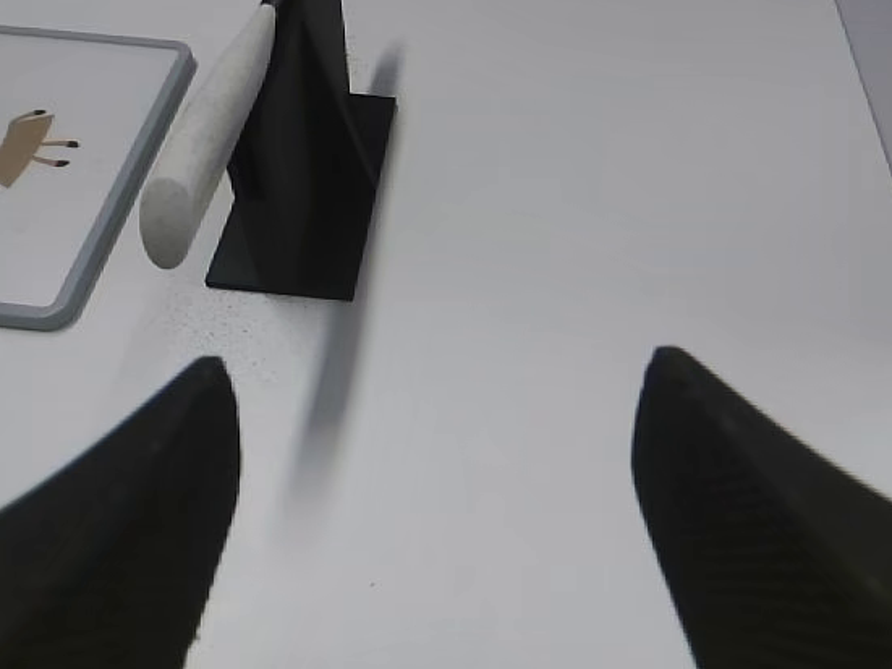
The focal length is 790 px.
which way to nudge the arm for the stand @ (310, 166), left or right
left
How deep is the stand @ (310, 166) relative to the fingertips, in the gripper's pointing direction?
292mm
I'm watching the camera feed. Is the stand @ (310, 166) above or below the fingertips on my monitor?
above
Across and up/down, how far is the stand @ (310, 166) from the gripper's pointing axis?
left: 63mm, down: 56mm
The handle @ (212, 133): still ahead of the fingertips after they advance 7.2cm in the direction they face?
yep
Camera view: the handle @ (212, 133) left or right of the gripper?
left
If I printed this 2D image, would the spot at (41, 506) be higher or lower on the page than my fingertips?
lower
